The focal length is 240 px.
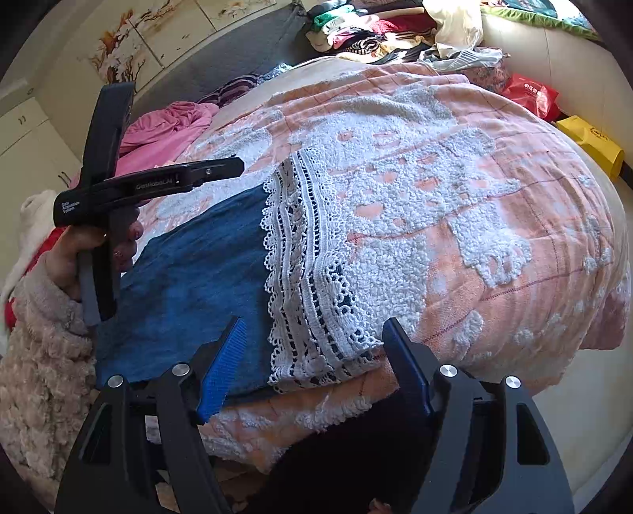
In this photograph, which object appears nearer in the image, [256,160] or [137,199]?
[137,199]

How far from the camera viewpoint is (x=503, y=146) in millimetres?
166

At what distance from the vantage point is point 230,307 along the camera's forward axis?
0.598 feet

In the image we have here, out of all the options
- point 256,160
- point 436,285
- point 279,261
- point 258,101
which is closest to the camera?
point 436,285

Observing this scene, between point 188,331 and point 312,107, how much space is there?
1.449 feet

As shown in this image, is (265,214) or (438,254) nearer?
(438,254)

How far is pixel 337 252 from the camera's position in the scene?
0.145 m

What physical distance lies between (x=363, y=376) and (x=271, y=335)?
6.5 cm

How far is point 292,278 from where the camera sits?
15.1 centimetres

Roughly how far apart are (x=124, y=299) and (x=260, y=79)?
1.929m

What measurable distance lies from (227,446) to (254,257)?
0.616 feet

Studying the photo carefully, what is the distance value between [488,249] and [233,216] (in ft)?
0.757

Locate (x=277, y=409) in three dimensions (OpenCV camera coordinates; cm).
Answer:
(-2.5, 10.3, 14.3)

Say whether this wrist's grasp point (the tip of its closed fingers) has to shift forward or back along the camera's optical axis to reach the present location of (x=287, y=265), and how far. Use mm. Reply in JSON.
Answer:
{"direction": "forward", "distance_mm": 33}

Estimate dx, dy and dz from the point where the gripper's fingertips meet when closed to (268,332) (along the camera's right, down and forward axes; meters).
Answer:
(-0.032, 0.012, 0.027)

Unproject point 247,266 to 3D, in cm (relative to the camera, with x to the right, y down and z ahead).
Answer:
(-5.4, 0.5, 19.4)

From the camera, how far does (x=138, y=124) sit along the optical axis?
2.575ft

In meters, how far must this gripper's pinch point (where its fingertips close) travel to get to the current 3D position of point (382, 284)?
0.046

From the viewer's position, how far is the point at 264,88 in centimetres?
111.1

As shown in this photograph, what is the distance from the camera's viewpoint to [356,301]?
0.461 feet

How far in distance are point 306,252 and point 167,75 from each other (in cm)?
247.4

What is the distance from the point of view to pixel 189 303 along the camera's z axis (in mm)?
208

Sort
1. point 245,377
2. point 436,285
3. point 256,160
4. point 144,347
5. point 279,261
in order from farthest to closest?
point 256,160, point 144,347, point 279,261, point 245,377, point 436,285

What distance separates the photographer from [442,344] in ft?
0.344

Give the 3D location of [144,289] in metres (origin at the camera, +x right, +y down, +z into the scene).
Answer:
(-0.216, 0.037, 0.255)

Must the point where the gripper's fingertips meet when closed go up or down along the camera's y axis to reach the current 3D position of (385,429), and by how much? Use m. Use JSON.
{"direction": "down", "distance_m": 0.048}

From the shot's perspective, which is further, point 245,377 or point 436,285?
point 245,377
